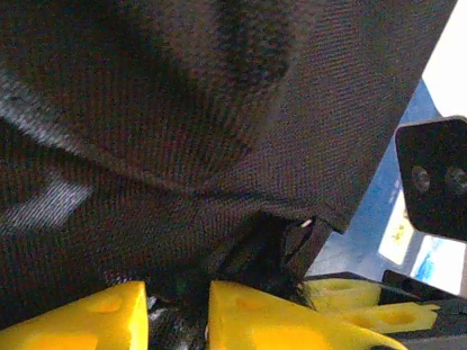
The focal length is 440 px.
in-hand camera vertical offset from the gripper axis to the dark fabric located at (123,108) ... 4.6 centimeters up.
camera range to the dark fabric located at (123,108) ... 6.9 centimeters.
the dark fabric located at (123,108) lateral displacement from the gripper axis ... 0.9 centimeters to the left.
